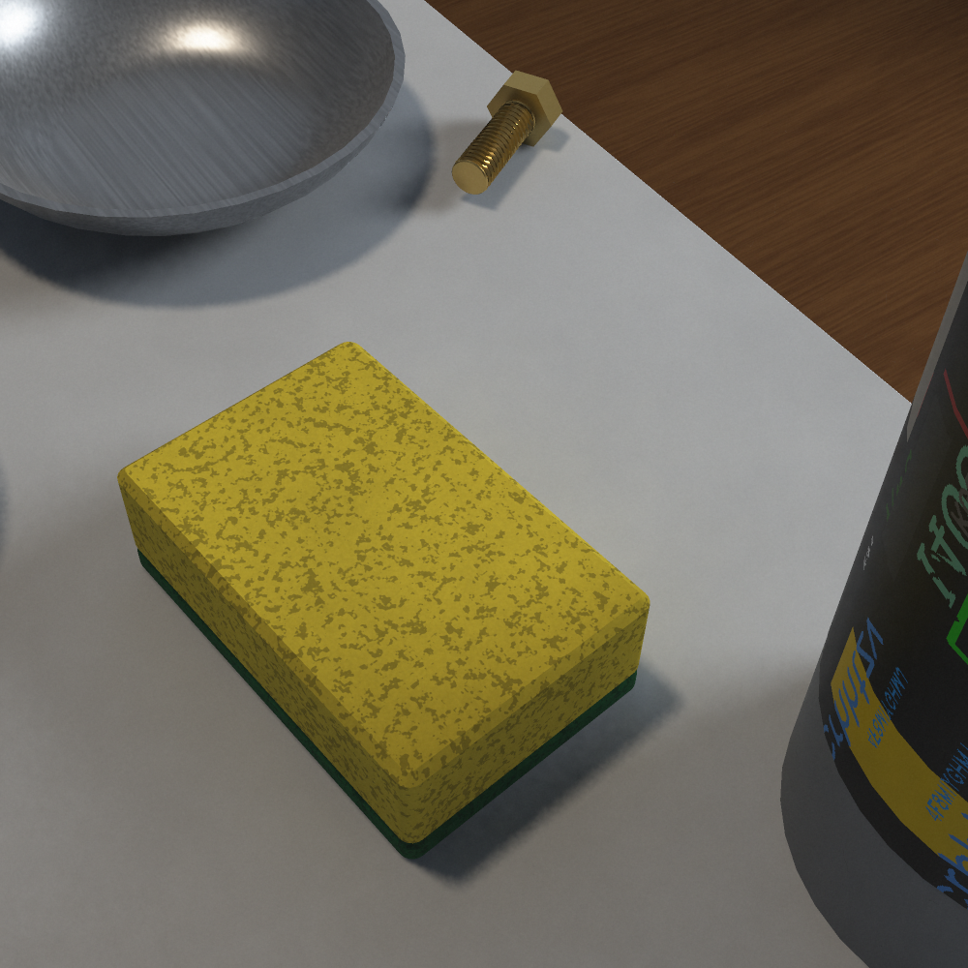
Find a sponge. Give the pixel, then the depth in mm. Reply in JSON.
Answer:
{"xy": [385, 590], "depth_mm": 283}

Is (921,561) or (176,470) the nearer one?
(921,561)

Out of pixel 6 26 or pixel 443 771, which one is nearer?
pixel 443 771

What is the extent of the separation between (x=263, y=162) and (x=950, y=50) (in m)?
1.50

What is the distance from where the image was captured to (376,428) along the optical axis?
0.31 m

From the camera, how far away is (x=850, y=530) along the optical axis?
0.34 metres

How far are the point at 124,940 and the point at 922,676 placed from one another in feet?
0.52

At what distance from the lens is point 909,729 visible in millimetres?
222

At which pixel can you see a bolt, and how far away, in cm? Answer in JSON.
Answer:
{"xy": [507, 130], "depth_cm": 41.3}

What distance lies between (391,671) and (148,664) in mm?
68

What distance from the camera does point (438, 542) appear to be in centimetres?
29.1

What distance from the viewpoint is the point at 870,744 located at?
0.24 metres

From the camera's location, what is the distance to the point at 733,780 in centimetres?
29.4

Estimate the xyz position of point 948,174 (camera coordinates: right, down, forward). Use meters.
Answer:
(0.512, -0.341, 1.558)

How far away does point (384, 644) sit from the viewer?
0.902ft

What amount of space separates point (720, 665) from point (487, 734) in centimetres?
7.0

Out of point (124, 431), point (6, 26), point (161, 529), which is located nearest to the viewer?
point (161, 529)

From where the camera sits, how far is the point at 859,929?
265mm

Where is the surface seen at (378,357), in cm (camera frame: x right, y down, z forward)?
(-2.8, -3.3, 37.2)
